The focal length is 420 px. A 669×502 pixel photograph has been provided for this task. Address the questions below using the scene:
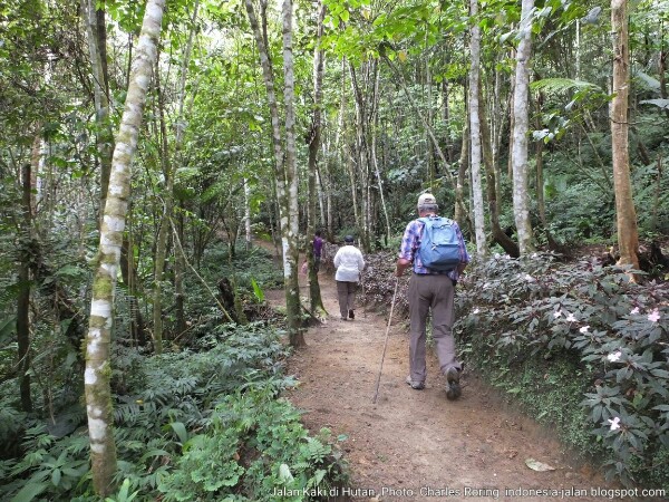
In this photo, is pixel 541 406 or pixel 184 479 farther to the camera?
pixel 541 406

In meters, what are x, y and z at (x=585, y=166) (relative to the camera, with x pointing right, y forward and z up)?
(7.96, 13.33, 2.66)

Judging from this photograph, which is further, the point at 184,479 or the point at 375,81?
the point at 375,81

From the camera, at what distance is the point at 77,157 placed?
239 inches

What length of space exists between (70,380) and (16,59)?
200 inches

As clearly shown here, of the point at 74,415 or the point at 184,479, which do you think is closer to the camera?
the point at 184,479

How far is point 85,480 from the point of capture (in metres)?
3.77

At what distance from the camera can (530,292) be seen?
16.8 ft

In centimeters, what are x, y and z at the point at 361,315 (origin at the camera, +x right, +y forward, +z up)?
(70, 1077, -164)

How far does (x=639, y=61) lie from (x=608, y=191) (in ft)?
21.5

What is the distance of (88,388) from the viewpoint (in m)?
3.36

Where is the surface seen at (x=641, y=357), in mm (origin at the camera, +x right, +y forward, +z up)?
(2288, 3137, -793)

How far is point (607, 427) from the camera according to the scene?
124 inches

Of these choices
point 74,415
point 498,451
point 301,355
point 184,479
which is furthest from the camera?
point 301,355

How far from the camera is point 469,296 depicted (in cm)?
610

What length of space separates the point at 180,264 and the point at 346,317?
3.88 m

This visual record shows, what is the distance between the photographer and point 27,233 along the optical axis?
15.9 ft

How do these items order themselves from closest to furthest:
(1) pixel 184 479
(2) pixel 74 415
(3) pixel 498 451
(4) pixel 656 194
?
(1) pixel 184 479, (3) pixel 498 451, (2) pixel 74 415, (4) pixel 656 194

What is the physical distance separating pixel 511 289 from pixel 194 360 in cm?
431

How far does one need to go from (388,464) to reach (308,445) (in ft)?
2.90

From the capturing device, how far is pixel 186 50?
809cm

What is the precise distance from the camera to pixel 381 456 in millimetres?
3797

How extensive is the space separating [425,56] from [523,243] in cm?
882
